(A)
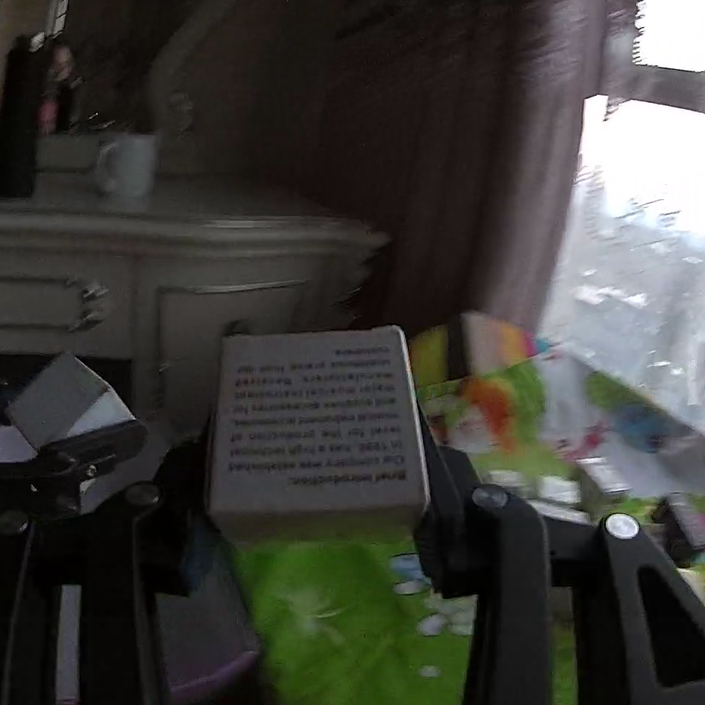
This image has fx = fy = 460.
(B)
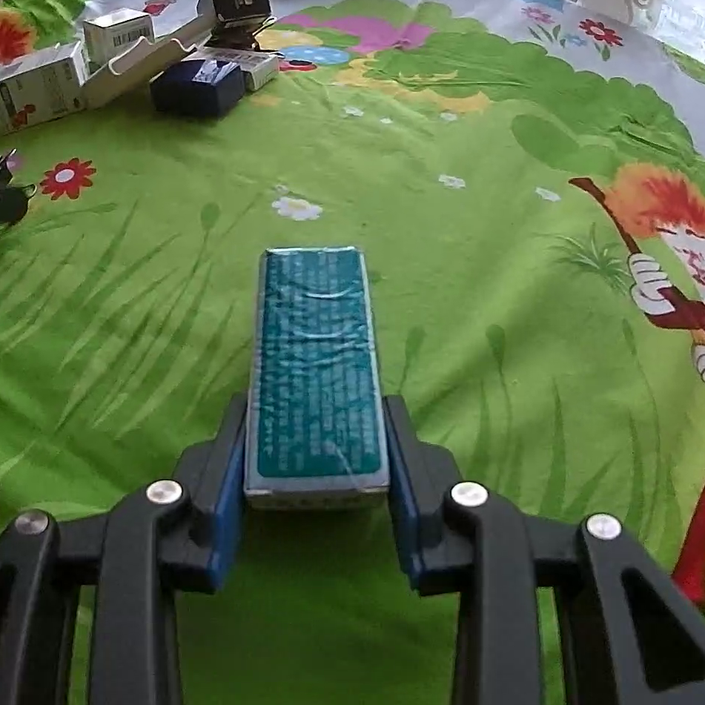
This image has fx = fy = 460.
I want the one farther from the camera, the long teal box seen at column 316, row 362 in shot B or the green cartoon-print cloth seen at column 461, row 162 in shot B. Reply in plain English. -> The green cartoon-print cloth lies farther out.
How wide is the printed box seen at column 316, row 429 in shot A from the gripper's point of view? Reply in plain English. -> Roughly 4.1 centimeters.
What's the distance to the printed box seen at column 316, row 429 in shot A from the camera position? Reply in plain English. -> 8.5 centimeters or so.
